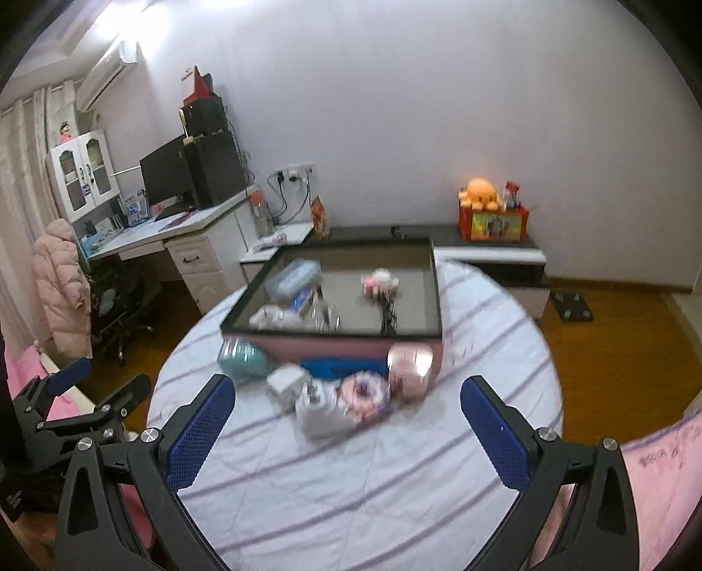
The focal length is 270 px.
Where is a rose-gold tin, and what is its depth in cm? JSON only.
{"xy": [410, 369], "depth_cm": 24.6}
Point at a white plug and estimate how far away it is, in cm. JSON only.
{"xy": [288, 381], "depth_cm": 28.3}
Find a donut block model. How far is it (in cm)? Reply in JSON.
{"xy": [363, 393], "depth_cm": 26.6}
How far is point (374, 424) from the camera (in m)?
0.255
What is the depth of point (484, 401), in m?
0.085
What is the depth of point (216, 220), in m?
1.139
